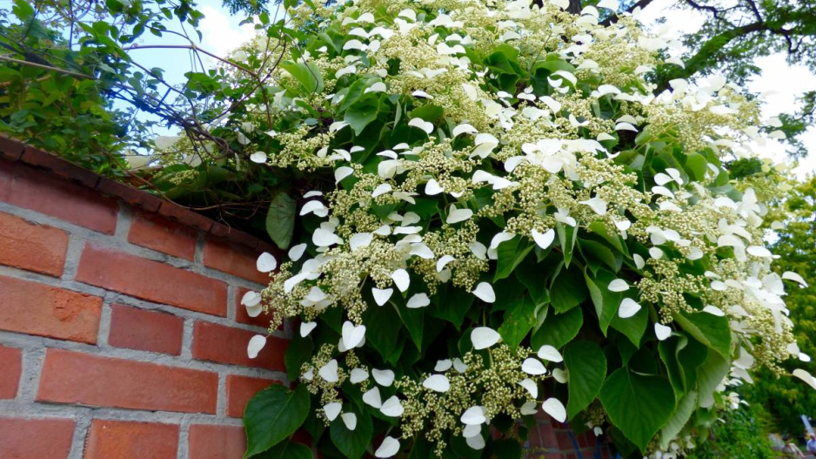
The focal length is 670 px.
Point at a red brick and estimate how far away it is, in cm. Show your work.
Location: (125, 383)
Opposite edges: (42, 376), (216, 394)
Apparent span = √((216 - 42)² + (394 - 376)²) = 175 px
Physical span ≈ 20.6 cm
Distance = focal length × physical span / apparent span = 670 × 20.6 / 175 = 78.9 cm
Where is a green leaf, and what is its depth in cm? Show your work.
Location: (638, 404)
Opposite edges: (612, 374), (658, 429)
Apparent span = √((658 - 612)² + (429 - 374)²) = 72 px
Physical span ≈ 9.3 cm
Distance = focal length × physical span / apparent span = 670 × 9.3 / 72 = 86.5 cm
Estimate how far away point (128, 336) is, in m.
0.81
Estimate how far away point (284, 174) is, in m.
1.03
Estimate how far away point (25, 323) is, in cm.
71.8
